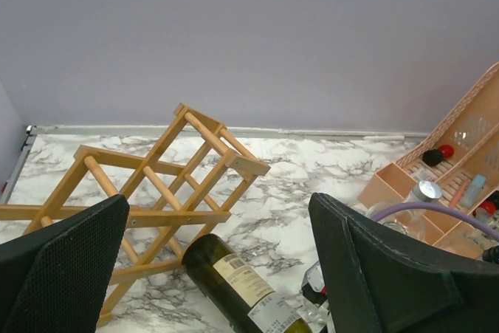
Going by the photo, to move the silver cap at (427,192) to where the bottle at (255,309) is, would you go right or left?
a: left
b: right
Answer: a: left
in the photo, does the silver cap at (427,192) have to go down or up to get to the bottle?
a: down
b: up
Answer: a: down
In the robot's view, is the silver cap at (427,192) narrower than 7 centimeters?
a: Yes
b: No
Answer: a: Yes
